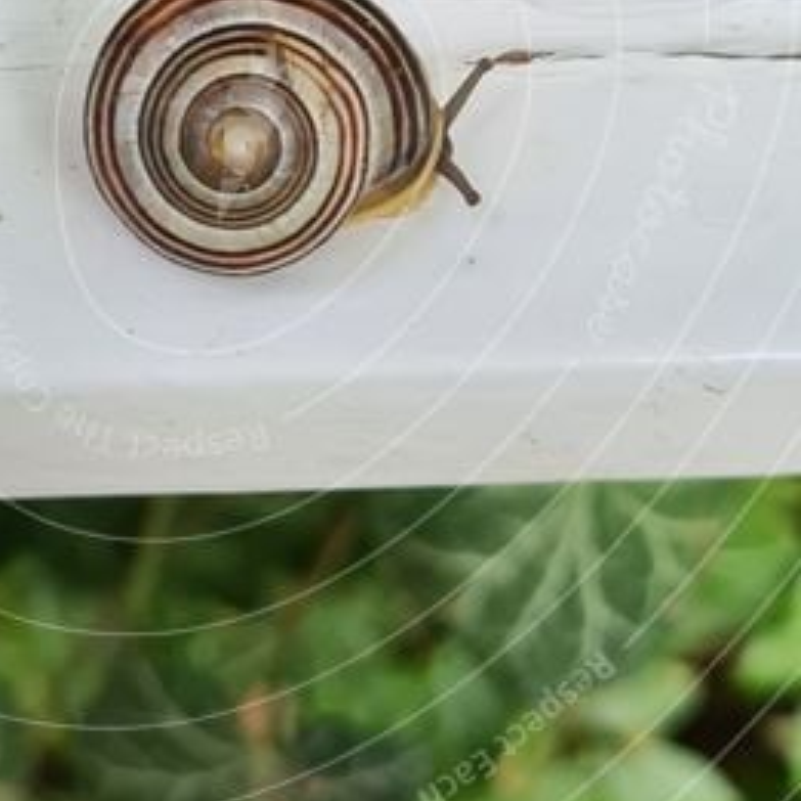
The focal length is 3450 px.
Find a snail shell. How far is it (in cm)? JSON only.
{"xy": [256, 115], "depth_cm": 23.1}
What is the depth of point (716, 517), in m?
0.282
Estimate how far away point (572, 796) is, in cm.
29.4
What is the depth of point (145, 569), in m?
0.291
